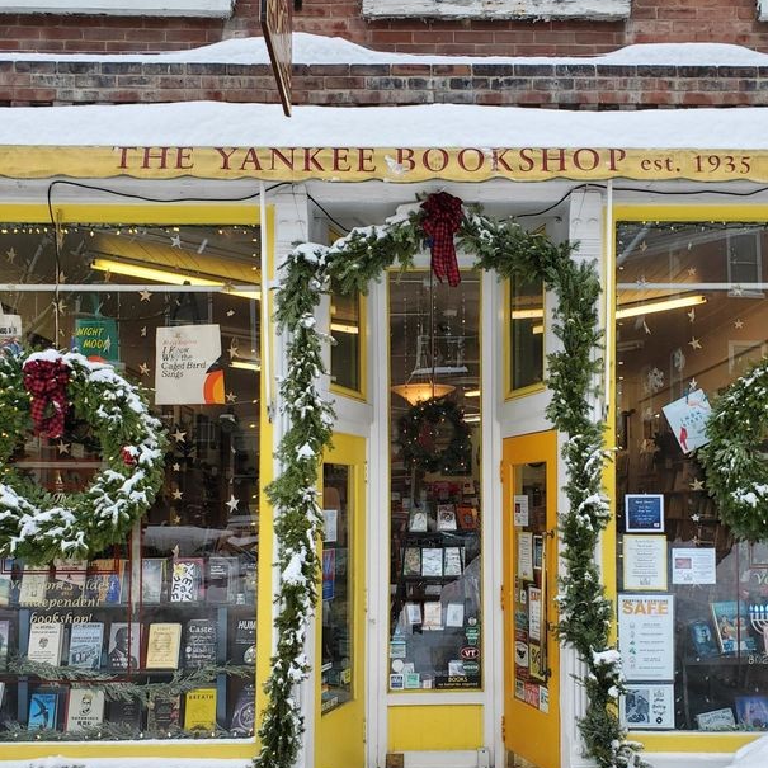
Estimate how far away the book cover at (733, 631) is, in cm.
516.0
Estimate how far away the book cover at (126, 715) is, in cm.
506.6
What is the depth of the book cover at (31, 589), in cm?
512.1
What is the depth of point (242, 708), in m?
5.039
